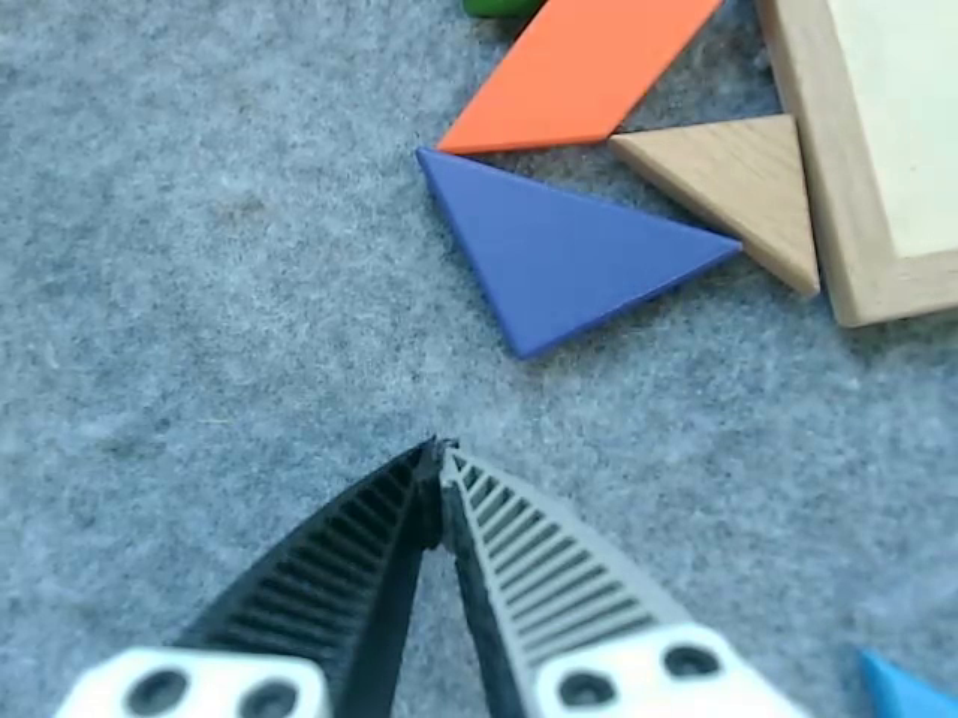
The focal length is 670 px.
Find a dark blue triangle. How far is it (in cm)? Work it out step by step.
Pixel: (575, 256)
Endpoints: (532, 354), (580, 194)
Apparent size = sqrt((580 - 532)^2 + (354 - 194)^2) = 167 px
Physical size ≈ 3.1 cm
Distance = focal length * physical size / apparent size = 670 * 3.1 / 167 = 12.4 cm
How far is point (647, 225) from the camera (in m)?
0.125
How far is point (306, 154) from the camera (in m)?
0.143
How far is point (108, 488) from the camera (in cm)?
14.2
